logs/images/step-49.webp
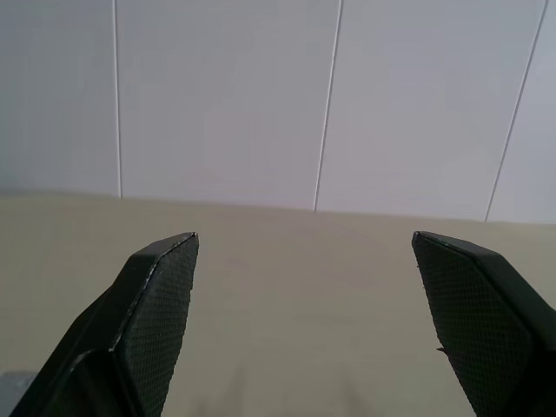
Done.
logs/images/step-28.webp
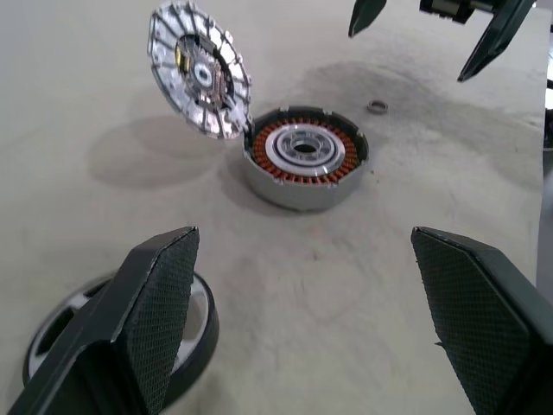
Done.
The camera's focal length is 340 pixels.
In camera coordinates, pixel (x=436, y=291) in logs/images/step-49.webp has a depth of 89 mm.
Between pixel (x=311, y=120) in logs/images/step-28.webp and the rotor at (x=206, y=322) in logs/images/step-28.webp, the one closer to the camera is the rotor at (x=206, y=322) in logs/images/step-28.webp.
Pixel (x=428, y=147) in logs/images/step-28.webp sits 291 mm from the camera.
